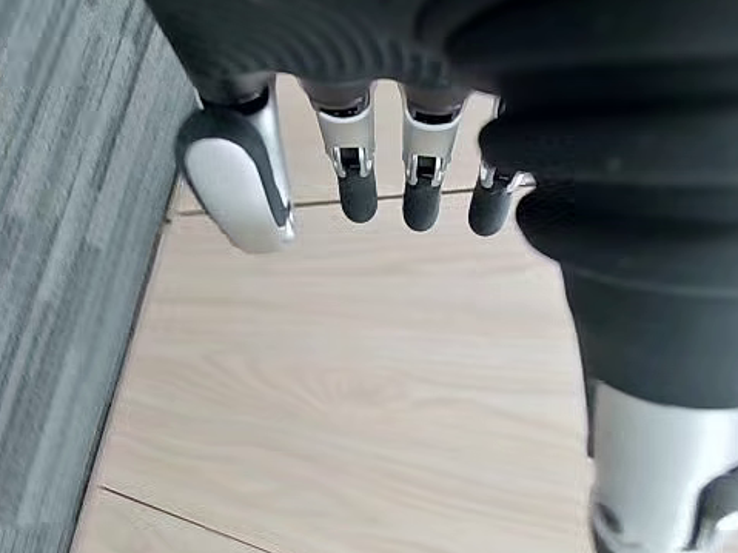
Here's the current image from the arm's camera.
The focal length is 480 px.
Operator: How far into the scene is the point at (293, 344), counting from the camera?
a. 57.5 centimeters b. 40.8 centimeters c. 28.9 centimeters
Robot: a.
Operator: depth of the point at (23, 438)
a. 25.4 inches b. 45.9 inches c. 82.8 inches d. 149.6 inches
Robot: a.
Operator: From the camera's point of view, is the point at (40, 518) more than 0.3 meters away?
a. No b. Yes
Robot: b.
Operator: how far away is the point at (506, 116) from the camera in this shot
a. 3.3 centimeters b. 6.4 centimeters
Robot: b.
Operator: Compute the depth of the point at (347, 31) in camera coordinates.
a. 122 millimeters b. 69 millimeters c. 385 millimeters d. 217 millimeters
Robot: b.
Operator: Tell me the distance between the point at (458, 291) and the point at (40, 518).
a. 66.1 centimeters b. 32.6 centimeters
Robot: a.
